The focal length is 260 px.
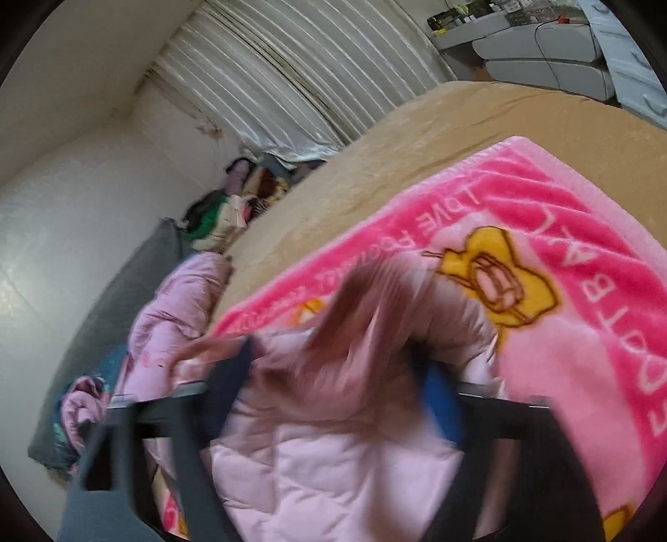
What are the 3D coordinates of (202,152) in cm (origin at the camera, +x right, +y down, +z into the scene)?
(-142.6, -134.7, 234.4)

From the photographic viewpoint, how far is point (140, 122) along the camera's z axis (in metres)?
2.026

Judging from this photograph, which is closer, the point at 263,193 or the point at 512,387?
the point at 512,387

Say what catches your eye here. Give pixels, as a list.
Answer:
- blanket (584, 334)
- jacket (329, 471)

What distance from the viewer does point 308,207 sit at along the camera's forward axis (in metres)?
1.001

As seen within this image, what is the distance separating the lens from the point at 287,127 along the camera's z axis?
2.136 meters

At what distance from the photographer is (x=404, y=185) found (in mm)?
564

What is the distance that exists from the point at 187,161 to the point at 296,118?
138.8cm

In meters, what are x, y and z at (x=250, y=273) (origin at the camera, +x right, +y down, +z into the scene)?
(-0.335, -0.003, 1.020)

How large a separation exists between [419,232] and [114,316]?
1.721 meters

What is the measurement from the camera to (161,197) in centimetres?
209.1

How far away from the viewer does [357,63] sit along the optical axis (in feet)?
5.654

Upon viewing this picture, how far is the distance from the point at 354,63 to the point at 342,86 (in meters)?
0.266

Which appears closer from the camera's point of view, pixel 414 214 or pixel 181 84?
pixel 414 214

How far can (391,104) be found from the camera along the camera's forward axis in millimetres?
1978

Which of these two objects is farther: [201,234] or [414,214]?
[201,234]

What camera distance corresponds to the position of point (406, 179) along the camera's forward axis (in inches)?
22.70

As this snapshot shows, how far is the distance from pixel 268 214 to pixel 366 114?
4.670 ft
